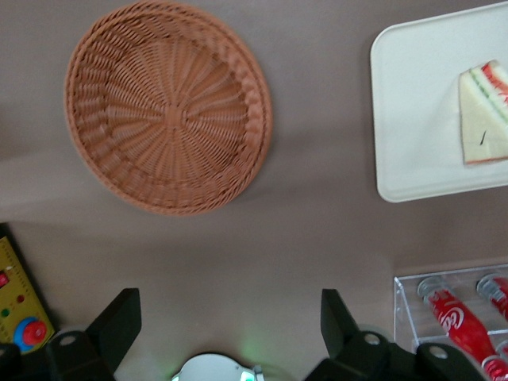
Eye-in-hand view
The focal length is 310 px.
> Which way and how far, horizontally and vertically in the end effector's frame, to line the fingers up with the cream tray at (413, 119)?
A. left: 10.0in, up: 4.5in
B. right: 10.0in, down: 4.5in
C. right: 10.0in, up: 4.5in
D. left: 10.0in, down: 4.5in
C
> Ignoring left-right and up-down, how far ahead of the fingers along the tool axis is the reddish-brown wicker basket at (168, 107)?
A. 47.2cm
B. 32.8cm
B
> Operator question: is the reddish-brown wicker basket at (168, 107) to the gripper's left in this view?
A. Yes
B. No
A
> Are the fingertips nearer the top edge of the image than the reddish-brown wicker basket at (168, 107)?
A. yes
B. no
B
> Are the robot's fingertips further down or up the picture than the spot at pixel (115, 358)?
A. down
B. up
B
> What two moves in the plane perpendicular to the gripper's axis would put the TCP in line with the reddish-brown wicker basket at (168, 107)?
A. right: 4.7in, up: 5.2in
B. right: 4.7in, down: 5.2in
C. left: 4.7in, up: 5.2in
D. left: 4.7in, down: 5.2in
C
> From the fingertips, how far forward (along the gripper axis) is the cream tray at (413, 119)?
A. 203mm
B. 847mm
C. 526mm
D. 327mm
D
